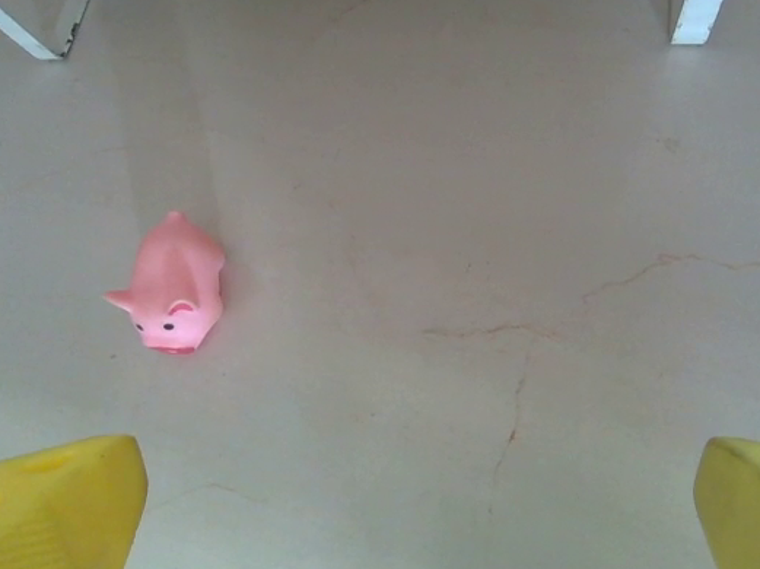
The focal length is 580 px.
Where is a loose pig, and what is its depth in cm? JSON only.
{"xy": [172, 288], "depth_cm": 19.4}
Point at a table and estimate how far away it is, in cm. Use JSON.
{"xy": [562, 203], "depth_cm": 20.1}
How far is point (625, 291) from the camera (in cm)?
18.7
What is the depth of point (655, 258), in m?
0.188
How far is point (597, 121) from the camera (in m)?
0.207
